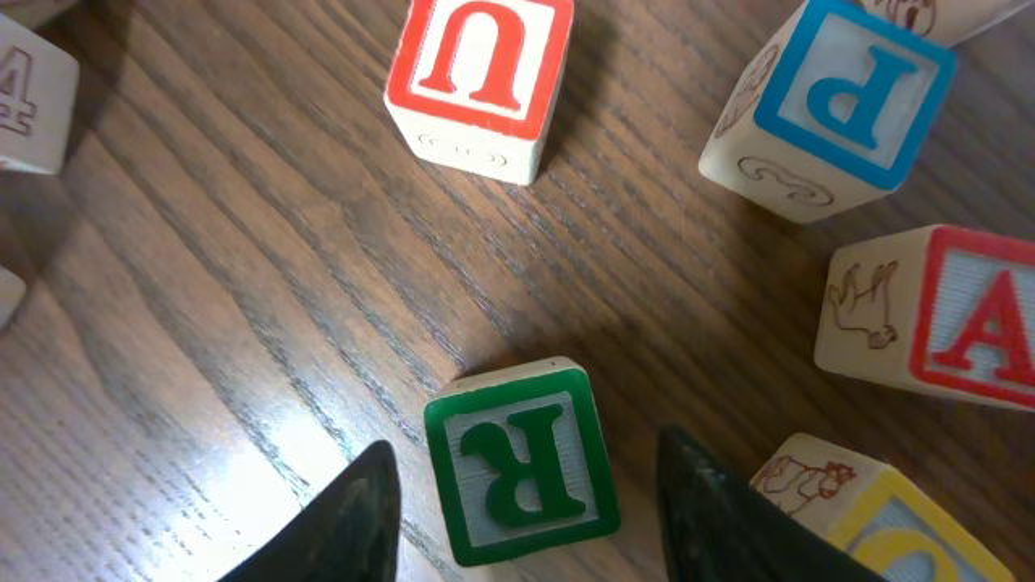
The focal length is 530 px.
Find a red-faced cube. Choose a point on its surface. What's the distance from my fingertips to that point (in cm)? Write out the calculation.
Where the fingertips would meet: pixel (511, 481), depth ~ 9.5 cm
Red-faced cube: pixel (929, 306), depth ~ 9.2 cm
Forward = object depth - fingertip depth = 9.2 - 9.5 = -0.3 cm
Right of the fingertips ~ 7.4 cm
Down from the fingertips ~ -3.2 cm
Distance = sqrt(forward**2 + right**2 + down**2) = sqrt((-0.3)**2 + 7.4**2 + (-3.2)**2) = 8.1 cm
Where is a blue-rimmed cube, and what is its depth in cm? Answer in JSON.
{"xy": [843, 88], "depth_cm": 9.6}
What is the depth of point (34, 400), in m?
0.123
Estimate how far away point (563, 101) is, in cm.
12.7
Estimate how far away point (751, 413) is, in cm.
12.0
